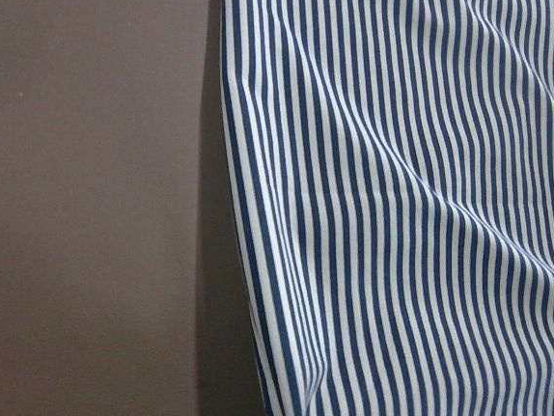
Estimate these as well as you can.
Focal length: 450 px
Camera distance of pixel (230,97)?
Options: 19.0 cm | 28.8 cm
19.0 cm
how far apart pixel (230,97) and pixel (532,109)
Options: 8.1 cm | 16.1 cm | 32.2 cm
16.1 cm
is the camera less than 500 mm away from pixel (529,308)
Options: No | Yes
Yes
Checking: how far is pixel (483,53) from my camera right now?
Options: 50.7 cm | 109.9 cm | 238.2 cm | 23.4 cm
23.4 cm
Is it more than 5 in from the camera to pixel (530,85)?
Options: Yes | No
Yes
